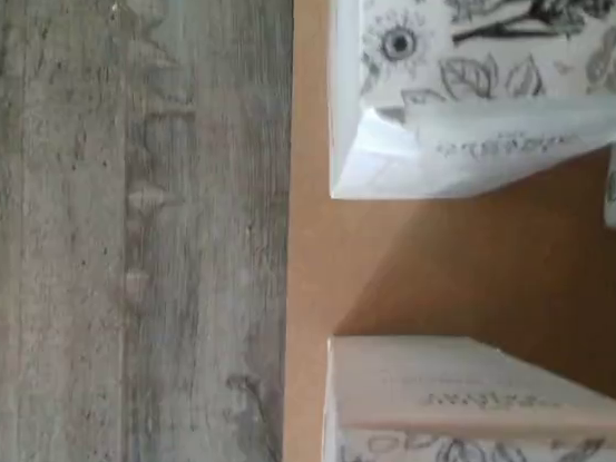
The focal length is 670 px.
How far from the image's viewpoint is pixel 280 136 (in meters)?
0.381

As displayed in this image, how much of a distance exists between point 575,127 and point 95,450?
32.4 cm

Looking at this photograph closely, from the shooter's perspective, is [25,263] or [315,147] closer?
[315,147]

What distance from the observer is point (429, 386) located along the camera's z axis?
162mm

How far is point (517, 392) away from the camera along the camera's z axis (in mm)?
153

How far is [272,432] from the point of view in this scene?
0.374m

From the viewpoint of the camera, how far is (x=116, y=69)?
14.96 inches

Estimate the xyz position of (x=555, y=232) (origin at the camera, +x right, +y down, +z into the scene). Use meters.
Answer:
(0.113, 0.001, 0.303)

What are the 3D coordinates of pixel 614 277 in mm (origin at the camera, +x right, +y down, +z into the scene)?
(139, 21, 301)

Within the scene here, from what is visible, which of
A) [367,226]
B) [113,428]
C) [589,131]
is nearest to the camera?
[589,131]

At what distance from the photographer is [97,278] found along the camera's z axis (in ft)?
1.230

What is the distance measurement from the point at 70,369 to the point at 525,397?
290mm

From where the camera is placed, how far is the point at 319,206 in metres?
0.309

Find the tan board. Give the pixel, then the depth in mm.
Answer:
(467,266), 305 mm

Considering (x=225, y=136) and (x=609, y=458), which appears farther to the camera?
(x=225, y=136)

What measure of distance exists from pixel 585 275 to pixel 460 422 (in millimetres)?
202

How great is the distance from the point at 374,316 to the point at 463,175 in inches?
4.57

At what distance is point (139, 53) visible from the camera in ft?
1.249
